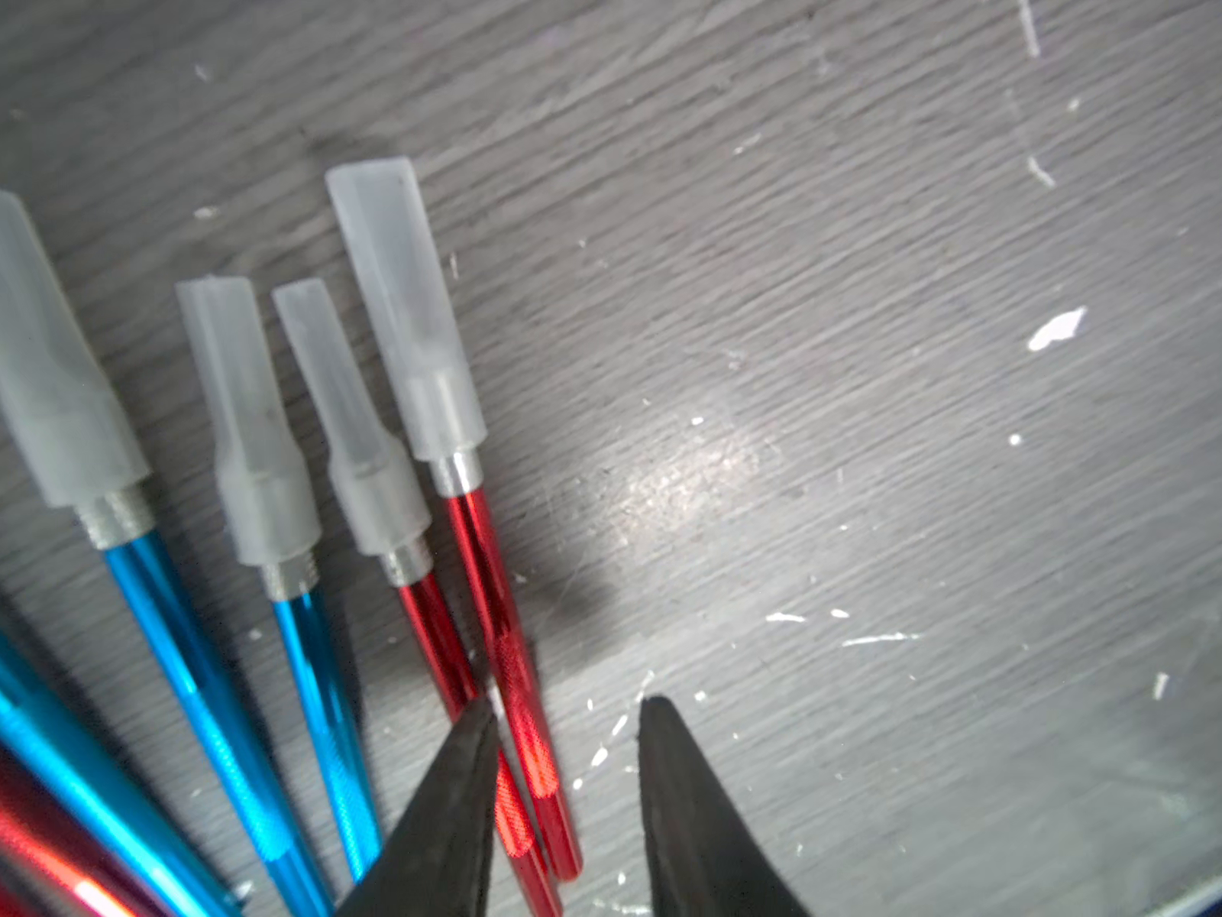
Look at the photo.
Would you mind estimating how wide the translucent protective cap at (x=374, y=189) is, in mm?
A gripper closing on the translucent protective cap at (x=374, y=189) needs an opening of about 13 mm.
